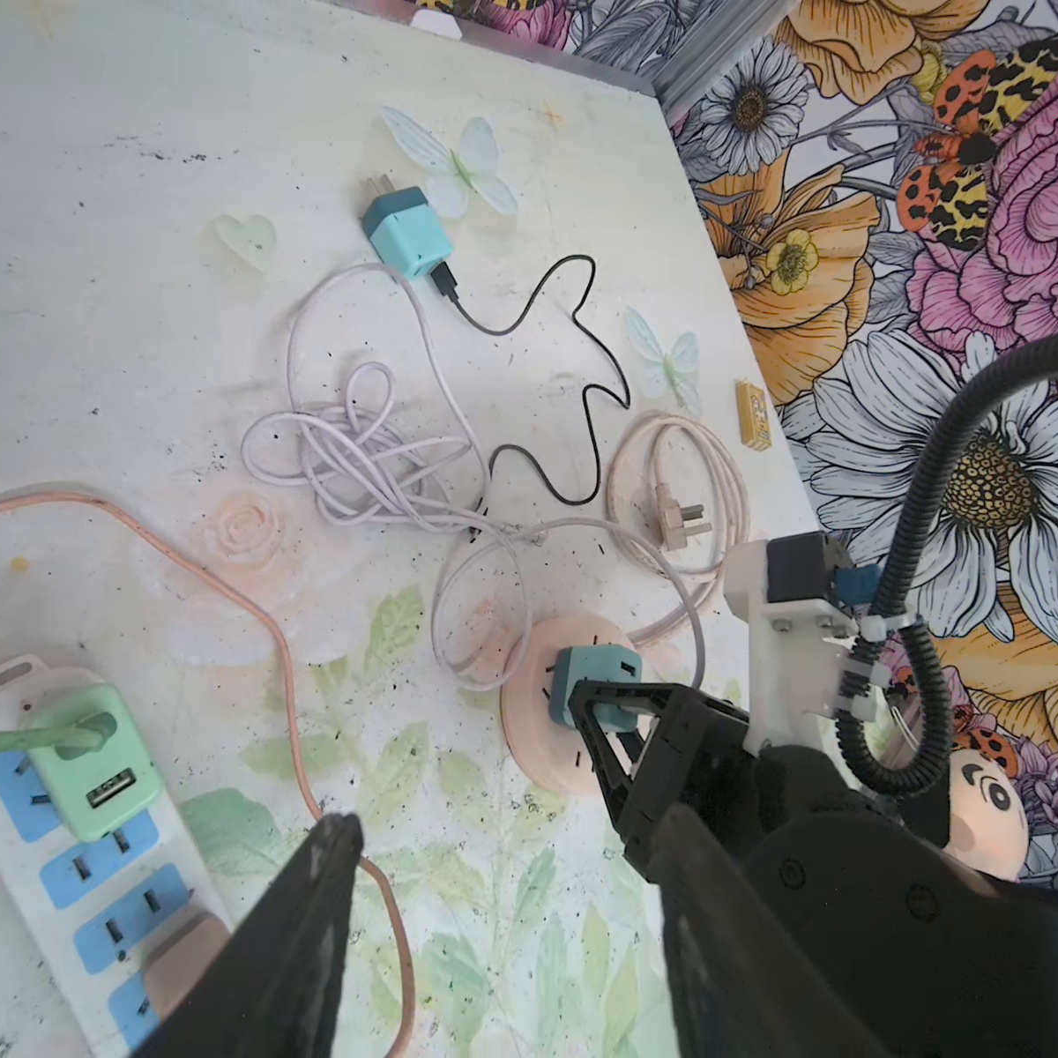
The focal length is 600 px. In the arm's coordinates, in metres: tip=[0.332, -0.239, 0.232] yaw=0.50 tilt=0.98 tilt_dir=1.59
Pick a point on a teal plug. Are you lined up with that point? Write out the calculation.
Teal plug: at (404, 229)
Going straight down, the gripper lands at: (221, 788)
Gap right in the image ≈ 0.053 m
Gap up in the image ≈ 0.298 m
Image right, in the arm's axes = (cos(yaw), sin(yaw)) = (cos(0.50), sin(0.50)) = (0.878, 0.479)
Image up, in the arm's axes = (-sin(yaw), cos(yaw)) = (-0.479, 0.878)
Move = gap right × image right + gap up × image up = 0.053 × (0.878, 0.479) + 0.298 × (-0.479, 0.878) = (-0.096, 0.287) m
Target = tip + move = (0.332, -0.239) + (-0.096, 0.287) = (0.236, 0.048) m
Length of the move = √((-0.096)² + 0.287²) = 0.303 m
Lined up (within 0.02 m)? 0.303 ≥ 0.02, so no
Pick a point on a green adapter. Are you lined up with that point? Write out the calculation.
Green adapter: at (104, 784)
Going straight down, the gripper lands at: (221, 788)
Gap right in the image ≈ -0.048 m
Gap up in the image ≈ 0.006 m
Image right, in the arm's axes = (cos(yaw), sin(yaw)) = (cos(0.50), sin(0.50)) = (0.878, 0.479)
Image up, in the arm's axes = (-sin(yaw), cos(yaw)) = (-0.479, 0.878)
Move = gap right × image right + gap up × image up = -0.048 × (0.878, 0.479) + 0.006 × (-0.479, 0.878) = (-0.045, -0.018) m
Target = tip + move = (0.332, -0.239) + (-0.045, -0.018) = (0.287, -0.257) m
Length of the move = √((-0.045)² + (-0.018)²) = 0.048 m
Lined up (within 0.02 m)? 0.048 ≥ 0.02, so no
